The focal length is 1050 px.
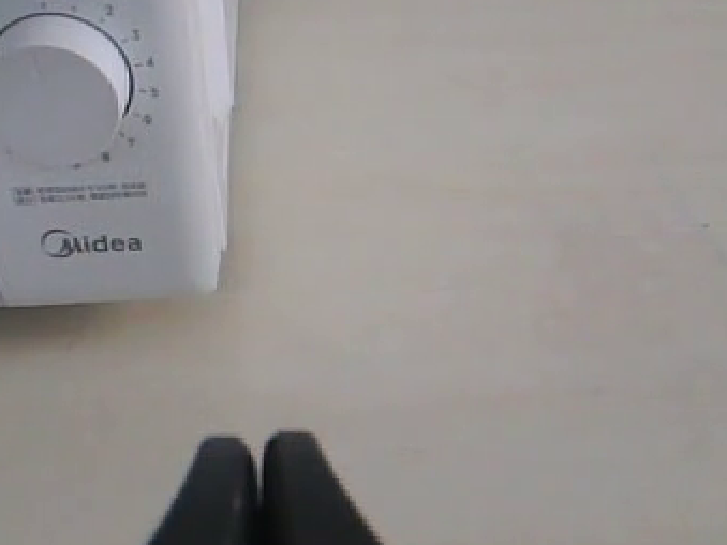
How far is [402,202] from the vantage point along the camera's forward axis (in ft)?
1.519

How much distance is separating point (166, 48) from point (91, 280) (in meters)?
0.098

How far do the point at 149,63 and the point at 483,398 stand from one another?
15.8 cm

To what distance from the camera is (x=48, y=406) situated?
0.364m

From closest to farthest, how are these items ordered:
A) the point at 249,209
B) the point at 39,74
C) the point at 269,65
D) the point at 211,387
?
the point at 39,74 → the point at 211,387 → the point at 249,209 → the point at 269,65

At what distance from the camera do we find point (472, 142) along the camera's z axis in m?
0.501

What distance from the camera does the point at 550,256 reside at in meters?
0.429

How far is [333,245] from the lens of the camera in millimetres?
438

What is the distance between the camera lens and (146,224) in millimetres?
363

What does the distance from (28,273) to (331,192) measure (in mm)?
148

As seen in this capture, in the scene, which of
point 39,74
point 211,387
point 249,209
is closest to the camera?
point 39,74

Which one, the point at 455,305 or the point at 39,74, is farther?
the point at 455,305

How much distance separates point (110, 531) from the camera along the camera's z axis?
12.66 inches

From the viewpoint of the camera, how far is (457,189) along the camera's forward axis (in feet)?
1.541

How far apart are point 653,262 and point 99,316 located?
0.708 ft

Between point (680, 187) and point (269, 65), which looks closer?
point (680, 187)

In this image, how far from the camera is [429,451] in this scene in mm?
347

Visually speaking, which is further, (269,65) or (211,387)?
(269,65)

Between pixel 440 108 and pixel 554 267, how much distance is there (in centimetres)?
13.5

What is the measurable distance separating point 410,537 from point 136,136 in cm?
15.2

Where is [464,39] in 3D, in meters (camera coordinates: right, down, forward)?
(0.055, -0.129, 0.587)

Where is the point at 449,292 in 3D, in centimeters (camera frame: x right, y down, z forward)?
(3.3, 0.8, 41.2)

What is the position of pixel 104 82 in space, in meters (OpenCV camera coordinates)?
(-0.078, -0.057, 0.310)
